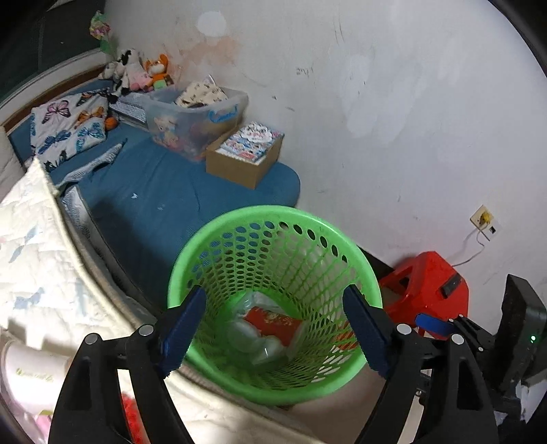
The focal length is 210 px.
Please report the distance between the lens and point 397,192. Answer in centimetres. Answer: ~70.8 centimetres
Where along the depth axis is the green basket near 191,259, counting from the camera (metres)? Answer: ~0.246 metres
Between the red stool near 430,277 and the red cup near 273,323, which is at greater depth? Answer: The red stool
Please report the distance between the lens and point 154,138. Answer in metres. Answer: ~0.816 metres
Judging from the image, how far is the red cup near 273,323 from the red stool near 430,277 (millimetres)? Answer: ~533 millimetres
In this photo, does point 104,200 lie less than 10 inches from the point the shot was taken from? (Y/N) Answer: N
